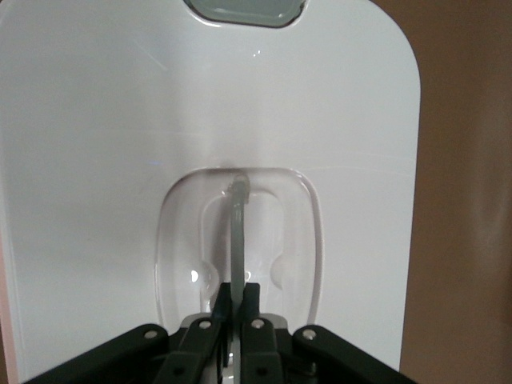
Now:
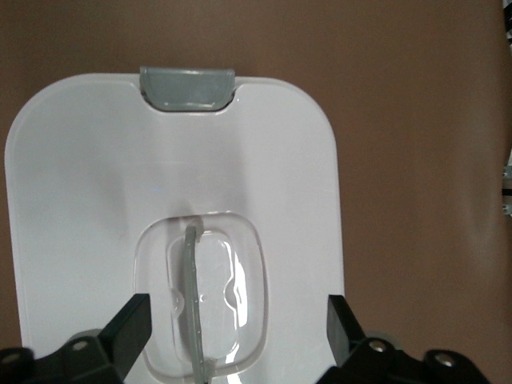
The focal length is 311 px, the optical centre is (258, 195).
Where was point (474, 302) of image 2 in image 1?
[473, 298]
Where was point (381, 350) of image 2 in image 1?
on the gripper
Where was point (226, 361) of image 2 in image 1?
hidden
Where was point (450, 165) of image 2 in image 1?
[464, 154]
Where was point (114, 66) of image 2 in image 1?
hidden
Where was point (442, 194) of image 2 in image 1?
[453, 184]
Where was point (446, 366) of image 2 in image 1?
on the gripper
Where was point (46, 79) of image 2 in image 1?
hidden
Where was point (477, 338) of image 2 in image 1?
[472, 334]
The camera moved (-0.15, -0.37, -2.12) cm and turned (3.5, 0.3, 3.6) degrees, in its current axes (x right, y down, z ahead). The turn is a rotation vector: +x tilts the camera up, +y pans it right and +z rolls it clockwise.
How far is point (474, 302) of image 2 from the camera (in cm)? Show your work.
Same point in image 1: (473, 298)
Lens distortion: small
Corrected for the turn = (473, 298) rotated by (-3.5, -0.3, -3.6) degrees = (482, 305)
Disparity in x = 482 - 474 = 8 px, too small to triangulate
Estimated depth ≈ 49.7 cm
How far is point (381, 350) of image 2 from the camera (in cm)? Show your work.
Same point in image 1: it moves with the camera, so can't triangulate
Estimated depth ≈ 10.2 cm
